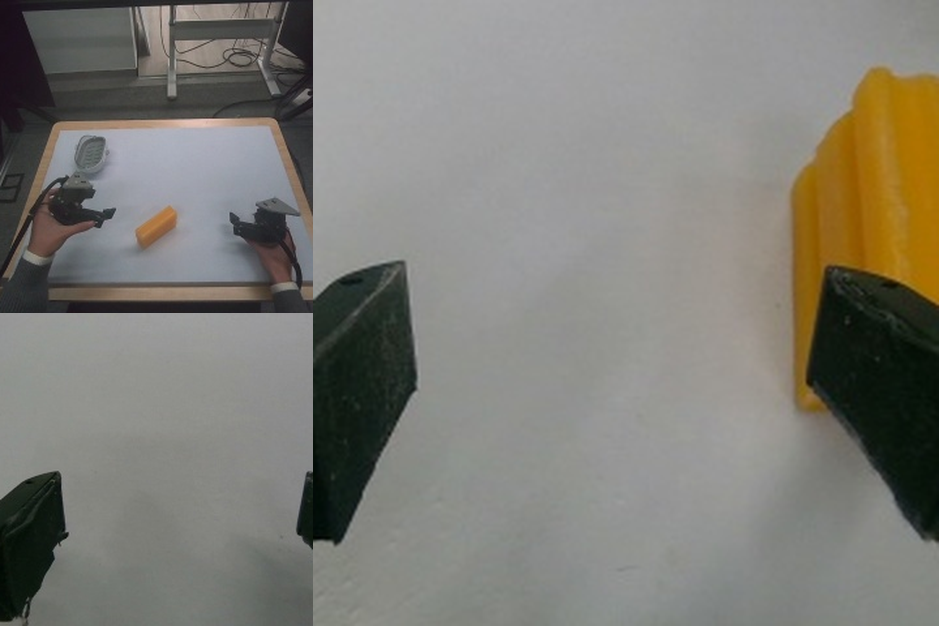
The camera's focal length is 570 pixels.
Tell me the distance between the camera and the spot at 614,522.
197 mm

Please tell me the depth of the block near 890,196 as seen from the camera.
183 mm

depth from camera for the spot at 491,520
191 mm

distance camera the spot at 466,442
201 mm

